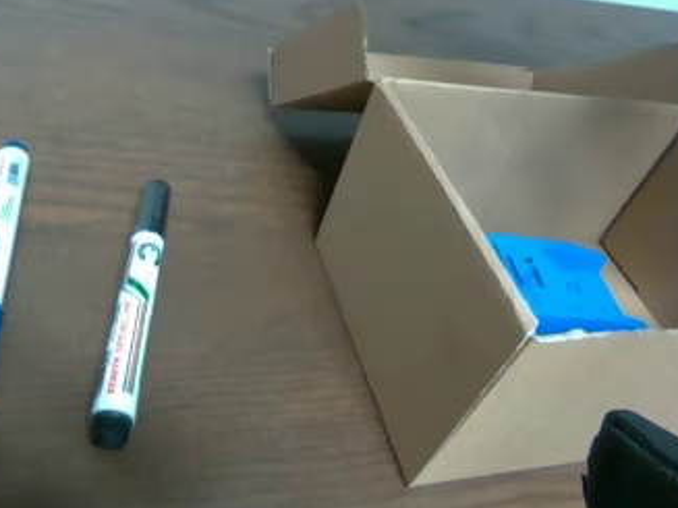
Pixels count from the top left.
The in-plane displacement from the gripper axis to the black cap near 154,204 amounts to 0.056 m to the left and 0.068 m down.
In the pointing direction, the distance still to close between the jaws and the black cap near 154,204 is 0.220 m.
